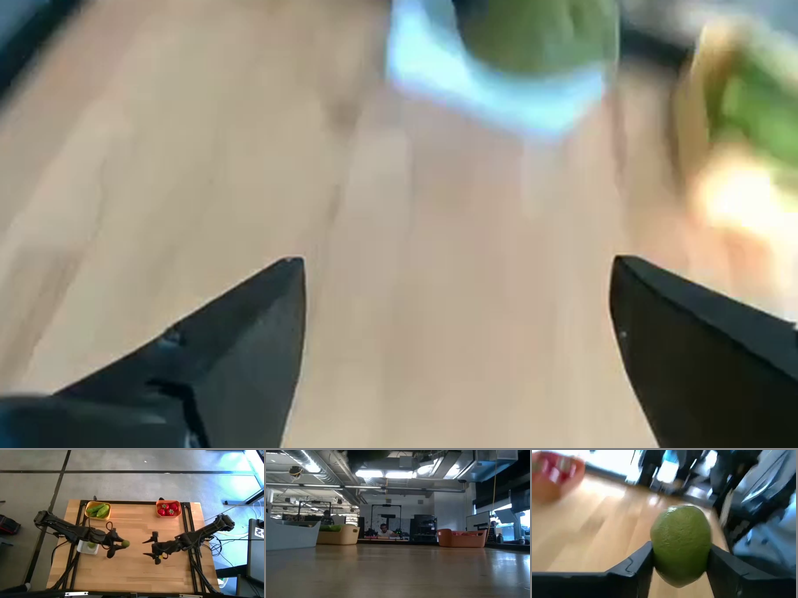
The forward offset of the held lime at pixel (x=539, y=6) from the gripper's fingertips along the gripper's pointing direction is 12.0 centimetres.
The left/right displacement of the held lime at pixel (x=539, y=6) relative to the tool tip is 3.9 centimetres to the right.
Seen from the hand camera, aiming at the held lime at pixel (x=539, y=6) calls for a shift up.
